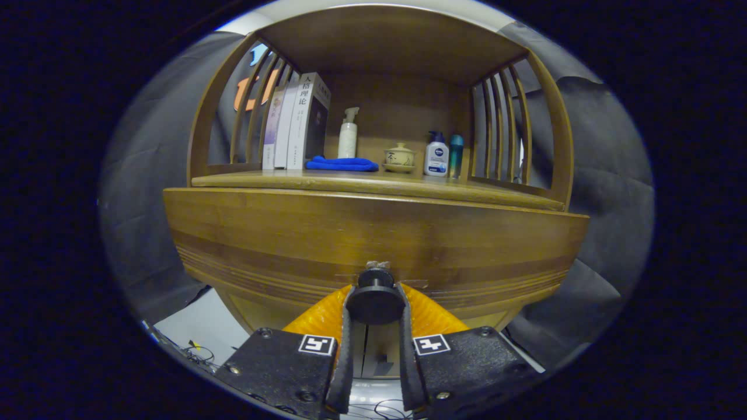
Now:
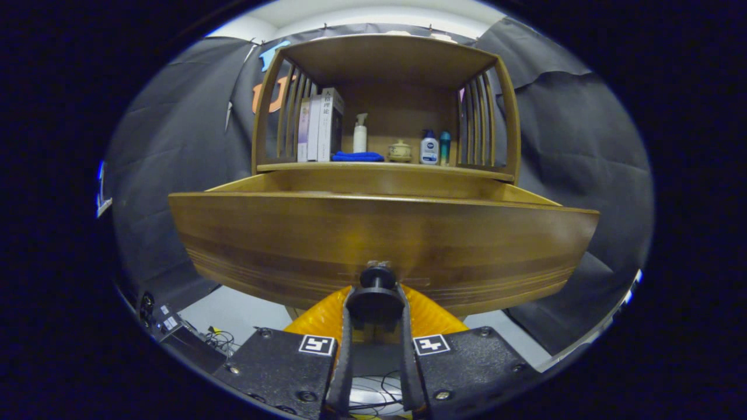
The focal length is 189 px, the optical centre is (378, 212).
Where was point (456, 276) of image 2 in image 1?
[454, 282]
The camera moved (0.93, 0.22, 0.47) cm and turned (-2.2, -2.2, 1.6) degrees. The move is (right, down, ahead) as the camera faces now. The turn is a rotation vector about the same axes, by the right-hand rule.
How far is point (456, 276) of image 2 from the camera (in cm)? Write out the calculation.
Same point in image 1: (454, 282)
Lens distortion: too large to triangulate
Depth by eye ≈ 15.1 cm
